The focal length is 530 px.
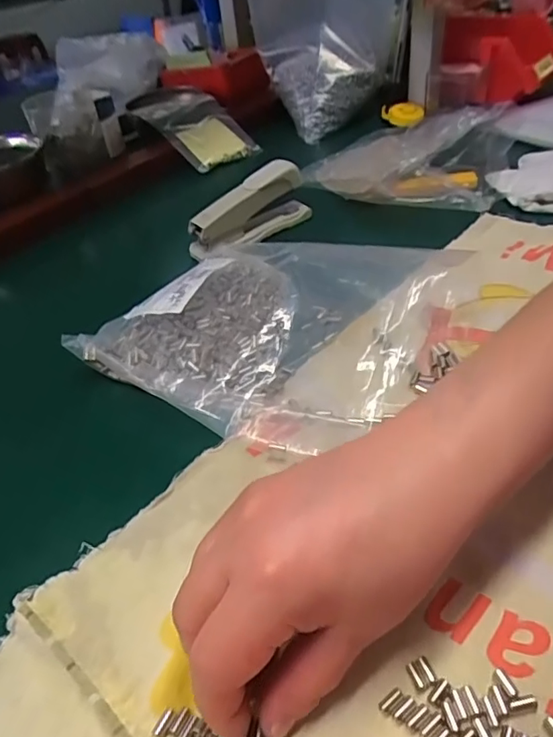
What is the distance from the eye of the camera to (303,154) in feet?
2.203

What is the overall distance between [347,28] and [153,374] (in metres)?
0.577

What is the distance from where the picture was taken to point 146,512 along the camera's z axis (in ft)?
0.941

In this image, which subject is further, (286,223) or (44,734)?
(286,223)

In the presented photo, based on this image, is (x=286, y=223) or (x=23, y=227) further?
(x=23, y=227)

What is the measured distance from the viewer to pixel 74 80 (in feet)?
2.532

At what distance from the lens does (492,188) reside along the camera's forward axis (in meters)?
0.498

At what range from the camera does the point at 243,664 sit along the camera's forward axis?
0.175m

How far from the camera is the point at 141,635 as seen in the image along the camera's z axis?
0.240 meters

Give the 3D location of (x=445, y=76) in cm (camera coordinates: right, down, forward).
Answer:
(20.3, -35.1, 63.8)

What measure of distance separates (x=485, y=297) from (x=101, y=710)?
34.5 cm

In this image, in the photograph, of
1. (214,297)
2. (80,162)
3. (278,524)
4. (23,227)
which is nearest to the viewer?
(278,524)

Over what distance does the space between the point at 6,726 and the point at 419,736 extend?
0.164 metres

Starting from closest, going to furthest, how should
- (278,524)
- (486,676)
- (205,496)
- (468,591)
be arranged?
(278,524), (486,676), (468,591), (205,496)

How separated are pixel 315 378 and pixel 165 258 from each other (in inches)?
14.05

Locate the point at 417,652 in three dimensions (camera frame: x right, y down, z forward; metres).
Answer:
(0.058, 0.117, 0.220)

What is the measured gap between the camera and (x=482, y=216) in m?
0.467

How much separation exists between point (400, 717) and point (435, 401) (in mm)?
121

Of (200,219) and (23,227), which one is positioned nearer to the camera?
(200,219)

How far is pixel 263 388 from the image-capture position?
0.342 metres

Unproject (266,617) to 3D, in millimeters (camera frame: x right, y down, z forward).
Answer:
(-3, 79, 170)

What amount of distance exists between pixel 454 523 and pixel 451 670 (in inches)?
2.72

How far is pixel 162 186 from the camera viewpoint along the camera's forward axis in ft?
1.963
